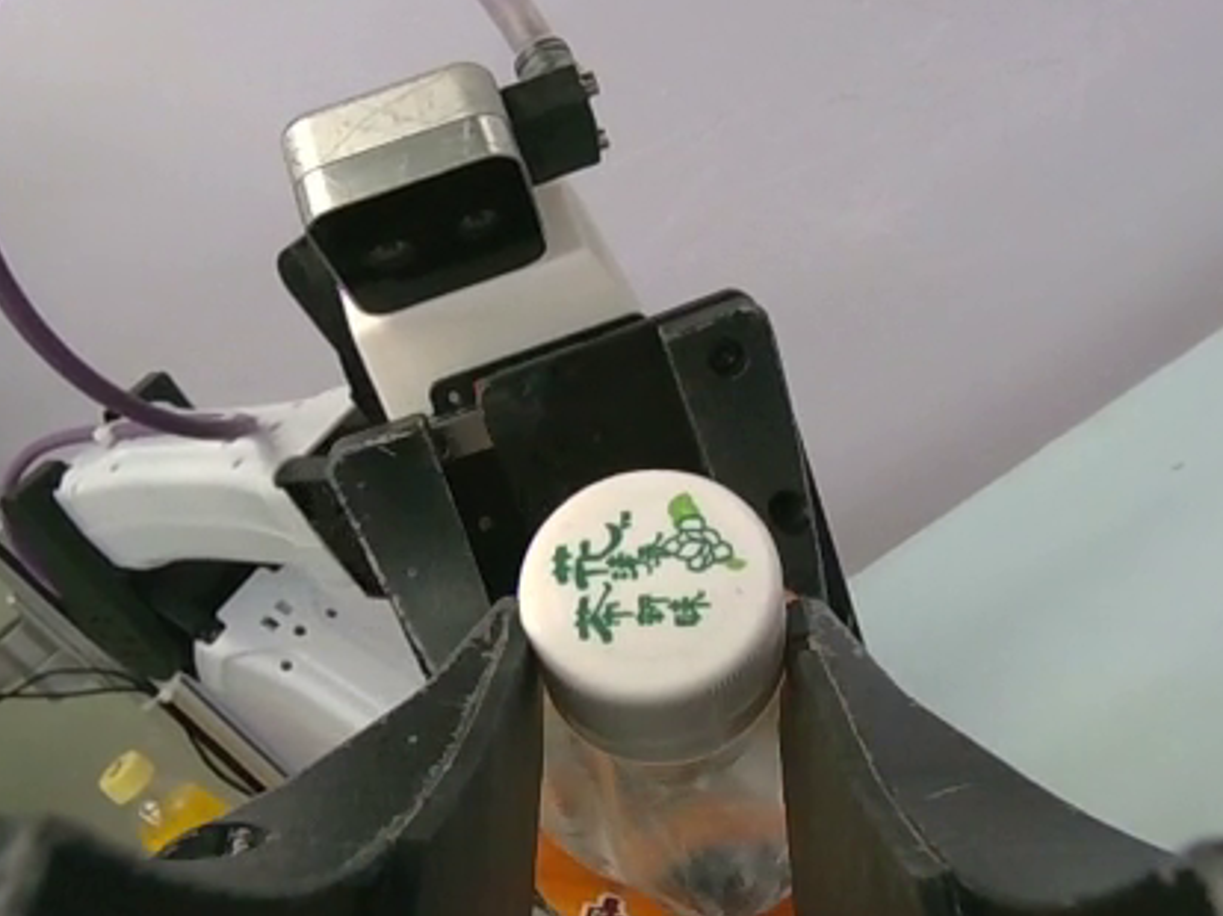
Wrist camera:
If one arm comes in from the left edge of the photo and another from the right, which arm is nearer to the bottle at x=166, y=808, left or right?
left
Which side edge of the image is the bottle at x=166, y=808 not close to, left or right?
right
